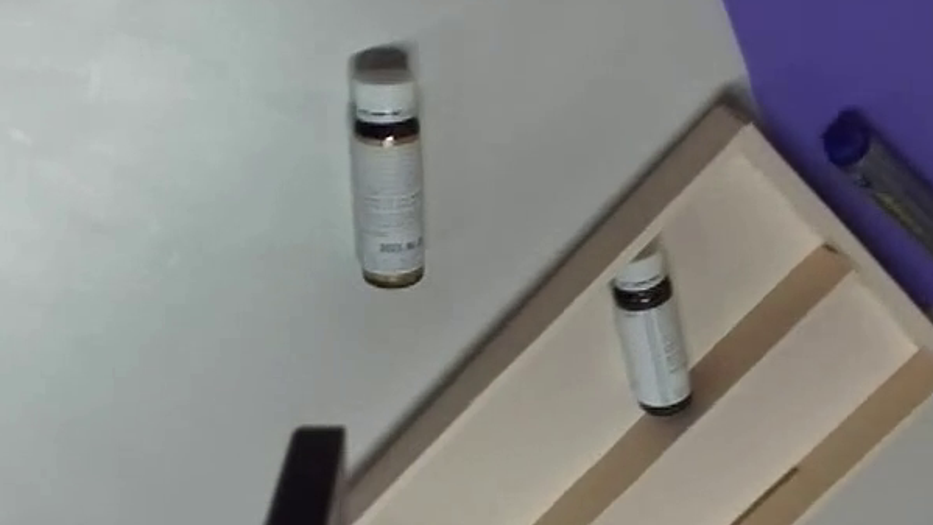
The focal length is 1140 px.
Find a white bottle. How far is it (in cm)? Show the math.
Pixel: (387, 156)
Edges: (384, 47), (389, 287)
Size in the image = √((389 - 384)² + (287 - 47)²) = 240 px
True size ≈ 8.8 cm
Distance from the camera = focal length · true size / size in the image = 1140 · 8.8 / 240 = 41.8 cm
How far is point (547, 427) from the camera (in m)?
0.50
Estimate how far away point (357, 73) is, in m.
0.41
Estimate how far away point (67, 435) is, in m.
0.45
